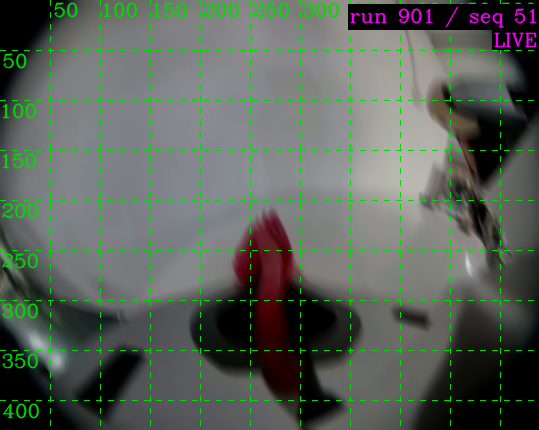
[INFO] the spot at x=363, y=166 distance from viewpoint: 15.7 inches
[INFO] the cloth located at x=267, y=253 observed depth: 3.8 inches
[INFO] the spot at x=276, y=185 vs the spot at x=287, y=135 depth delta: 2.2 inches
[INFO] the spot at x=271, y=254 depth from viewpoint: 3.8 inches
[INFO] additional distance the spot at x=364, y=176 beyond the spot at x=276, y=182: 3.3 inches
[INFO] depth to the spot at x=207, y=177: 11.1 inches
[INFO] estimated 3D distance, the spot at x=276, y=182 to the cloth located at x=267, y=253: 10.6 inches
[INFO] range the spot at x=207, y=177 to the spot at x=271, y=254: 10.5 inches
